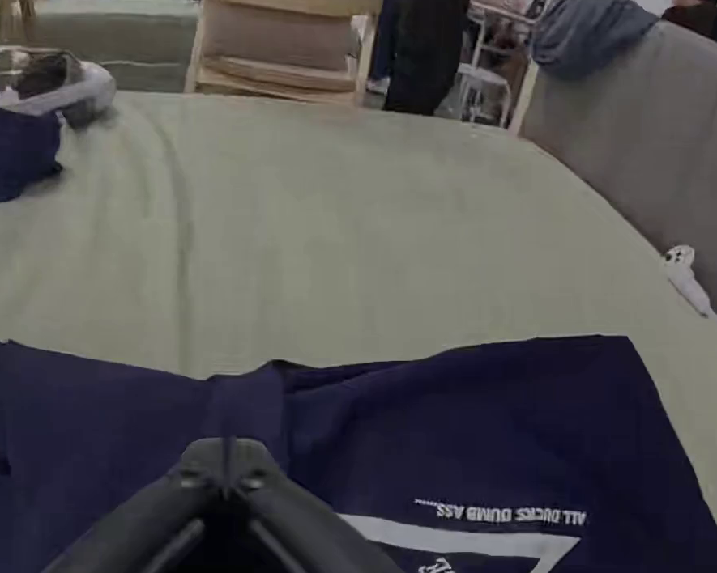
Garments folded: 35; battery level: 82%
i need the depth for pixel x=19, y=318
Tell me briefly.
Depth: 292 millimeters.
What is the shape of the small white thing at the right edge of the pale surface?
Long, with a rounded end
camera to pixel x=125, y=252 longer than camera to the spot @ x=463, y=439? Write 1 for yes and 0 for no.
1
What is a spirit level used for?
It is used to check whether a surface is level or upright.
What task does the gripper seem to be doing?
Handling or folding a garment
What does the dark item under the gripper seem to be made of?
It seems to be made of soft fabric.
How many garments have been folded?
35 garments
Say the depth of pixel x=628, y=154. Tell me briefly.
I'd estimate 799 millimeters.
